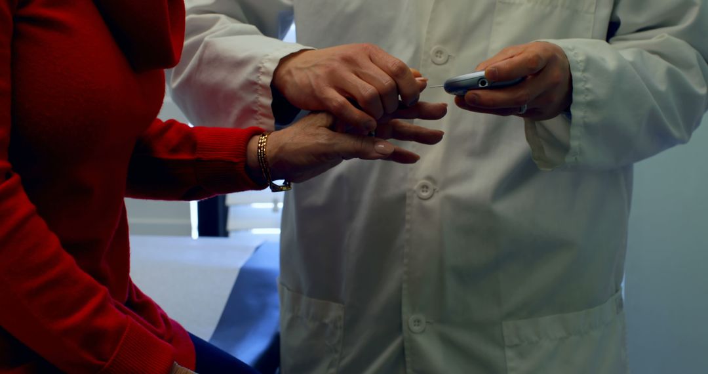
Guess how far the gold chain bracelet is from the lens.
Answer: About 91.5 centimetres from the camera.
Guess how far the ribbed sweater cuff at (224, 159) is from the lens.
Answer: About 91.3 centimetres from the camera.
Tell me if the ribbed sweater cuff at (224, 159) would slide into a 3 centimetres opening without touching the sides. Reply YES or NO.
Answer: NO.
